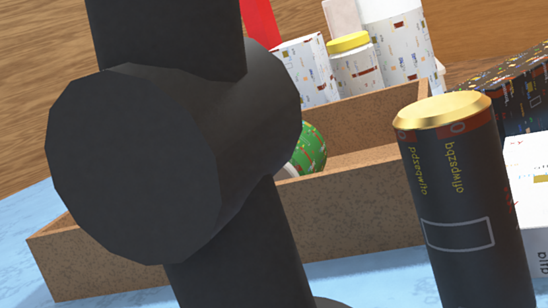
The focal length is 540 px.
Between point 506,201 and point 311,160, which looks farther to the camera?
point 311,160

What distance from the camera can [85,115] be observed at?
22.7 centimetres

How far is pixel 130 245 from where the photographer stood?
24.4 centimetres

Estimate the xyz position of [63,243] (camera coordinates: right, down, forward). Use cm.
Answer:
(-20.7, 8.8, 53.4)

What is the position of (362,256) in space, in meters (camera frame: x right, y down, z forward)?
(0.073, 0.085, 0.449)

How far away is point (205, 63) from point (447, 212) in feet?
0.502

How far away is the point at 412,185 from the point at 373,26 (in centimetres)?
49.2

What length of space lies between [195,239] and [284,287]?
0.062m

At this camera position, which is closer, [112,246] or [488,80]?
[112,246]

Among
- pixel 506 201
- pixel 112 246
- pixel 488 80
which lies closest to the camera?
pixel 112 246

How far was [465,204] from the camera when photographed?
0.285m

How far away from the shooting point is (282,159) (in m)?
0.289

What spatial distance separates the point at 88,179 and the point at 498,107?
427 mm

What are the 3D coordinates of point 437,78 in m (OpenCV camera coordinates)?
(0.233, -0.107, 0.773)

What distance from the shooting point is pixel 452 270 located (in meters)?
0.303

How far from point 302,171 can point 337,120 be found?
0.662 ft

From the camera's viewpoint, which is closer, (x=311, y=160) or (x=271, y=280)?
(x=271, y=280)

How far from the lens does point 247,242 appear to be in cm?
25.4

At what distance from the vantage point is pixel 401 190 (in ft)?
1.393

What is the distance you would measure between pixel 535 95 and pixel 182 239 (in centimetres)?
46.5

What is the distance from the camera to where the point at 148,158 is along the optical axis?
22.2cm

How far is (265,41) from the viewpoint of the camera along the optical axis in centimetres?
225.6

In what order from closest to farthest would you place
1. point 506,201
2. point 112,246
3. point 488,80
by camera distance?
1. point 112,246
2. point 506,201
3. point 488,80
